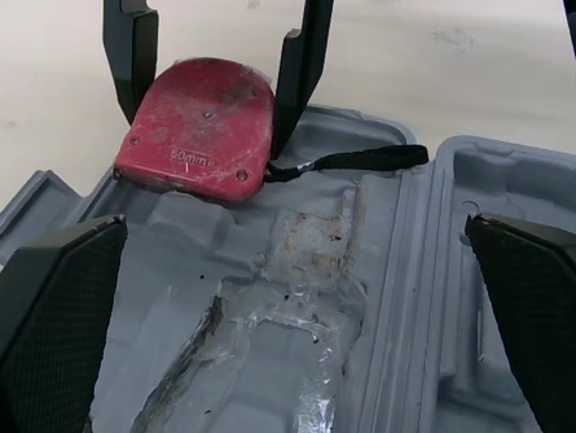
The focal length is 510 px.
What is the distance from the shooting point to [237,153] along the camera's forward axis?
20.1 centimetres

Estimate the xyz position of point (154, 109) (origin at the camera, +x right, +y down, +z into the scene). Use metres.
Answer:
(-0.056, -0.044, 0.207)

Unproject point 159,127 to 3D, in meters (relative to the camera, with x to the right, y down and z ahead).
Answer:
(-0.053, -0.036, 0.204)

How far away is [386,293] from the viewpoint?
0.180 meters

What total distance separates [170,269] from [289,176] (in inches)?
2.55

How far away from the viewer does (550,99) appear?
0.298m

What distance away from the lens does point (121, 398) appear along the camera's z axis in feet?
0.500

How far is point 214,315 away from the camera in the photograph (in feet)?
0.591

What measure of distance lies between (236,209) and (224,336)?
0.182ft

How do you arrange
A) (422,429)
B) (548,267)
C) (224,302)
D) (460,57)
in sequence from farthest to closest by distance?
(460,57) > (224,302) > (422,429) > (548,267)

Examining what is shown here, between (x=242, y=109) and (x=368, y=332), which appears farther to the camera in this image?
(x=242, y=109)

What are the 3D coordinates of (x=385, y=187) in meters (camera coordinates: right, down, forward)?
(0.039, -0.012, 0.215)

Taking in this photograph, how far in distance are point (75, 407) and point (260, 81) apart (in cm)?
16.4

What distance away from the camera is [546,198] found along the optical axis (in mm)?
231

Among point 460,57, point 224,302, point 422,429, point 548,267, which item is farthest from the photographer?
point 460,57

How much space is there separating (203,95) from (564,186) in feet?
0.516

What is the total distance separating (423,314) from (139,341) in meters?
0.095

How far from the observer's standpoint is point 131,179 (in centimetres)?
20.9

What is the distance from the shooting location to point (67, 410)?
7.3 cm

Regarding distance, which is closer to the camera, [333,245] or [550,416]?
[550,416]

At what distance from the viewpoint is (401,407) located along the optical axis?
6.18 inches

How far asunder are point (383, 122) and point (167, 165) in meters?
0.099

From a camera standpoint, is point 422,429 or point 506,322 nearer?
point 506,322
